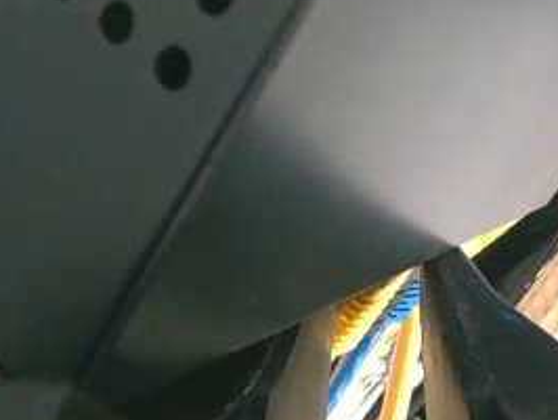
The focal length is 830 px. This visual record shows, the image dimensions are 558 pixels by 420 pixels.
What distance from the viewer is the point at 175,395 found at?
0.075m

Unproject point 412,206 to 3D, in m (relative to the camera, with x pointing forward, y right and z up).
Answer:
(0.090, 0.015, 0.000)

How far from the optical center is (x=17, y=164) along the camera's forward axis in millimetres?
52

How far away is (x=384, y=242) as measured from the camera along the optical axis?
9.2 cm

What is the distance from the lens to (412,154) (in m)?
0.076

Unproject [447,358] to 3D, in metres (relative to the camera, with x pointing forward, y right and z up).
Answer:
(0.086, 0.018, -0.015)

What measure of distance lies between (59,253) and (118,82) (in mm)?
11

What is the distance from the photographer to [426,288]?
11.2 cm

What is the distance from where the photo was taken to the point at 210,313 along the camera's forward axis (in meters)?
0.063

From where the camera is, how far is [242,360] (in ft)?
0.283

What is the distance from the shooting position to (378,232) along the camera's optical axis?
0.085m

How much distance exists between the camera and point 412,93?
2.57 inches

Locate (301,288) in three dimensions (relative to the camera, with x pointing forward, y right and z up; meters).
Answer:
(0.078, 0.002, -0.007)

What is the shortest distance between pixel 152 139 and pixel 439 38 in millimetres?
26
